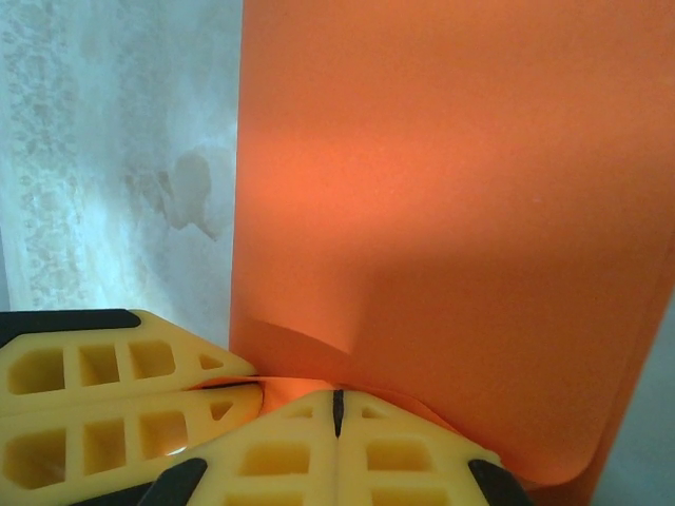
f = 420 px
What's the z-distance of the spot at pixel <115, 251> from the camera?
20.3 cm.
distance the spot at pixel <460, 197> and the paper near <455, 210>
0.2 cm.
Please tell me the depth of the paper near <455, 210> as seen from the camera.
7.1 cm.
Now find how far the spot at pixel <533, 221> is from the spot at pixel <576, 458>.
3.6 cm.
Find the depth of the spot at pixel <460, 197>.
7.0 cm.
In this picture, how far from the camera is the spot at pixel <576, 458>?
6.2 cm.
depth of the spot at pixel <271, 306>
11.2 cm.
